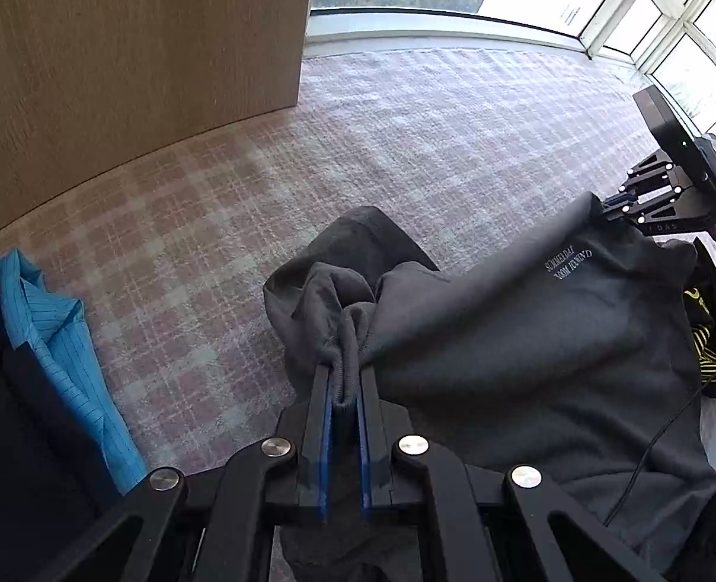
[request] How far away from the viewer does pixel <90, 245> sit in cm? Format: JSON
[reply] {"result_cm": 24.4}
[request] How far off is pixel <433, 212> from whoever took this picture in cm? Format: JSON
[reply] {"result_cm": 34.3}
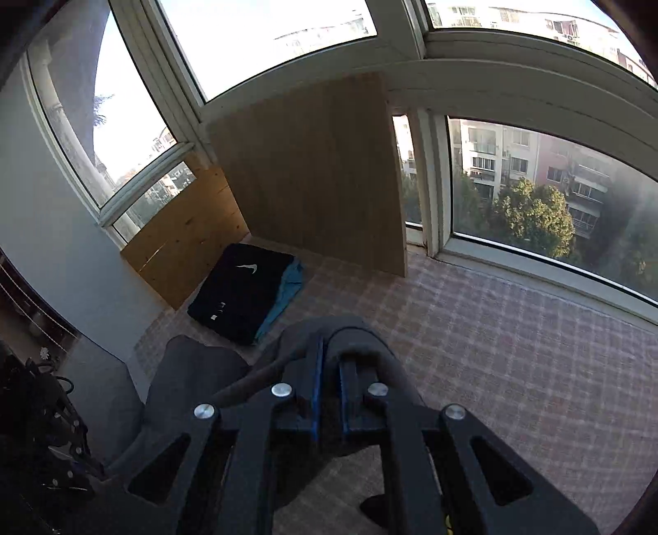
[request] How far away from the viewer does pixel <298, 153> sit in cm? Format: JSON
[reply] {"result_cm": 48.6}
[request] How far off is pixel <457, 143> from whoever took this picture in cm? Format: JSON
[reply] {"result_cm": 35.3}
